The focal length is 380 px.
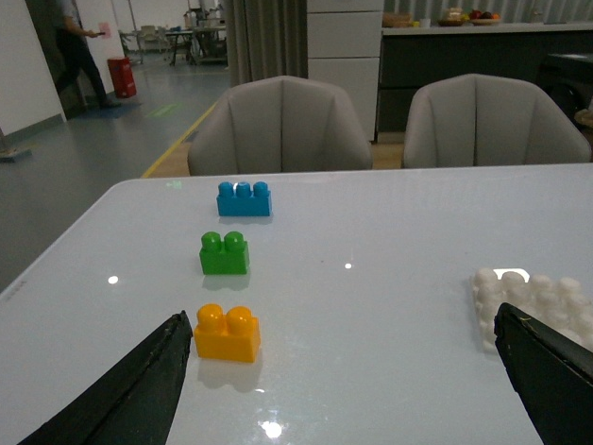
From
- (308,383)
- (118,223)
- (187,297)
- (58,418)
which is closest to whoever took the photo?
(58,418)

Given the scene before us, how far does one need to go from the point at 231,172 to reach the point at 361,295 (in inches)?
24.80

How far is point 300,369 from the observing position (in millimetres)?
399

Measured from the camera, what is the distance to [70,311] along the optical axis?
0.498 m

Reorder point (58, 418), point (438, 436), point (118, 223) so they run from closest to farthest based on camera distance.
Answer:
point (58, 418)
point (438, 436)
point (118, 223)

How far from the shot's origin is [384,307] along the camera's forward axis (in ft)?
1.573

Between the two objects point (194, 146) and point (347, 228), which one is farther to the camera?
point (194, 146)

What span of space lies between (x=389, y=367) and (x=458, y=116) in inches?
32.80

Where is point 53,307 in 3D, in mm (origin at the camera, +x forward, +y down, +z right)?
(505, 115, -328)

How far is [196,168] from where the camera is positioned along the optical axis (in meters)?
0.989

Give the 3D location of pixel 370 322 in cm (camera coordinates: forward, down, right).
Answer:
(45.7, 12.2, 9.1)

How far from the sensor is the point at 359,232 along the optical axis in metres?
0.649

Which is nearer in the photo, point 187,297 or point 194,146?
point 187,297

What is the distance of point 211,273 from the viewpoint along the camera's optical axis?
54.6 cm

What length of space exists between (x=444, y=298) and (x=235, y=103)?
73.8 centimetres

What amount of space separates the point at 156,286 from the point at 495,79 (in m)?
1.003

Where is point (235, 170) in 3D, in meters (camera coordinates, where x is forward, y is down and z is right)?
(1.030, -0.141, -0.165)

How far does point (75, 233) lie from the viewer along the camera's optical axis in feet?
2.237

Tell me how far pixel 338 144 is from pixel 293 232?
16.06 inches

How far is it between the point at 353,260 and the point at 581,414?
1.658 ft

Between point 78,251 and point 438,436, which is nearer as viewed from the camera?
point 438,436

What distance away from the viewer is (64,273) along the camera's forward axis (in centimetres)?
57.3

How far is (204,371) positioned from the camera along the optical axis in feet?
1.309
